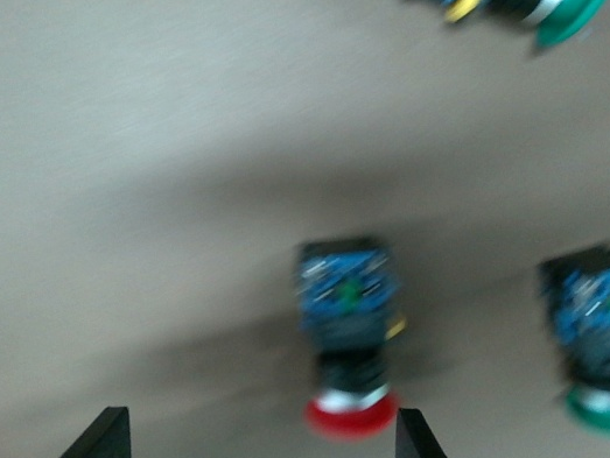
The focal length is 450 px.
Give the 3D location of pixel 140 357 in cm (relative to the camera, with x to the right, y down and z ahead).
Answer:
(-7.4, 5.8, 19.8)

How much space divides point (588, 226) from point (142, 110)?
201 mm

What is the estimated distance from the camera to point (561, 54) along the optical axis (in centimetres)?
19.1

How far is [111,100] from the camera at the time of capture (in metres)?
0.18

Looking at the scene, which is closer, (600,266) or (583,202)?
(600,266)

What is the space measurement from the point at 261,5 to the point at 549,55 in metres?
0.12

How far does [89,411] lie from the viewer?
0.20 meters

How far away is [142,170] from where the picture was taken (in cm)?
18.2

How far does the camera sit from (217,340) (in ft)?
0.66

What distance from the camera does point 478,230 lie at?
0.20 m

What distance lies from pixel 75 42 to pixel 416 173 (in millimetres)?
145

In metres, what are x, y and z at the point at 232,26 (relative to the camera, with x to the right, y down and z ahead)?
(-0.028, -0.078, 0.176)

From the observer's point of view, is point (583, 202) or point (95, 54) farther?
point (583, 202)

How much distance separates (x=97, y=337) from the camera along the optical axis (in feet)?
0.64

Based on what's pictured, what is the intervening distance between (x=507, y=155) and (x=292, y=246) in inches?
3.98

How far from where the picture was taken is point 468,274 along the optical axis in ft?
0.68

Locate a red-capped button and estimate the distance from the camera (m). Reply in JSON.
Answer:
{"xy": [349, 337], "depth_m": 0.180}
